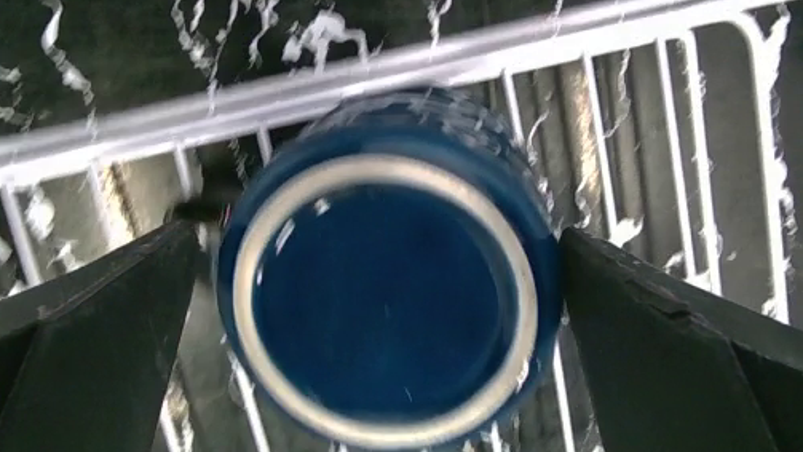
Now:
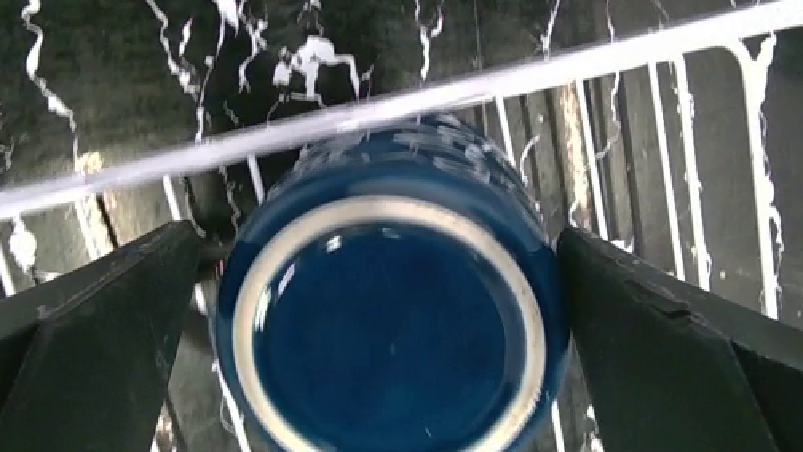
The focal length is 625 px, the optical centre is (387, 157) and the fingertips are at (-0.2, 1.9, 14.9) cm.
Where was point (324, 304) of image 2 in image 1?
[322, 264]
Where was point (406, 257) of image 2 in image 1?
[402, 218]
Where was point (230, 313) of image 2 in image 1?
[233, 270]
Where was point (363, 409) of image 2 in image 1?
[362, 367]
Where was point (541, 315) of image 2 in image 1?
[535, 284]
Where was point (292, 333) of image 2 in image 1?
[290, 292]
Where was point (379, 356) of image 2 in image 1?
[374, 317]
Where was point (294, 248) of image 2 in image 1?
[294, 206]
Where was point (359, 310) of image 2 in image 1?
[356, 271]
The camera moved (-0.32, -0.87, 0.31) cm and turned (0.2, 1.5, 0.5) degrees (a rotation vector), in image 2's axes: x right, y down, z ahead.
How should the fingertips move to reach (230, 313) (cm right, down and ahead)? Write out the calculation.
Same point in image 1: (233, 270)
Lens distortion: small
Corrected for the turn = (233, 270) rotated by (-0.2, -1.5, -0.5) degrees = (216, 274)
Disparity in y = 274 - 313 = -39 px
Pixels from centre = 274 - 157 = 117 px
Depth = (focal length × move down - pixels from centre × move ahead) / disparity = (625 × (-0.87) - 117 × 0.31) / (-39) = (-543.75 - 36.27) / (-39) = -580.02 / (-39) = 14.9 cm
Right of the camera = (x - centre x) × depth / focal length = (230 - 387) × 14.9 / 625 = -3.7 cm
Down from the camera = (y - centre y) × depth / focal length = (313 - 157) × 14.9 / 625 = 3.7 cm
From the fingertips = (right, down, depth) - fingertips = (-3.7, 3.7, 14.9) - (-0.2, 1.9, 14.9) = (-3.5, 1.8, 0.0) cm
Between the fingers? maybe
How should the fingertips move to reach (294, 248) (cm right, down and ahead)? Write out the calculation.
Same point in image 1: (294, 206)
Lens distortion: small
Corrected for the turn = (294, 206) rotated by (-0.2, -1.5, -0.5) degrees = (278, 209)
Disparity in y = 209 - 248 = -39 px
Pixels from centre = 209 - 157 = 52 px
Depth = (focal length × move down - pixels from centre × move ahead) / disparity = (625 × (-0.87) - 52 × 0.31) / (-39) = (-543.75 - 16.12) / (-39) = -559.87 / (-39) = 14.4 cm
Right of the camera = (x - centre x) × depth / focal length = (294 - 387) × 14.4 / 625 = -2.1 cm
Down from the camera = (y - centre y) × depth / focal length = (248 - 157) × 14.4 / 625 = 2.1 cm
From the fingertips = (right, down, depth) - fingertips = (-2.1, 2.1, 14.4) - (-0.2, 1.9, 14.9) = (-1.9, 0.2, -0.5) cm
Between the fingers? yes
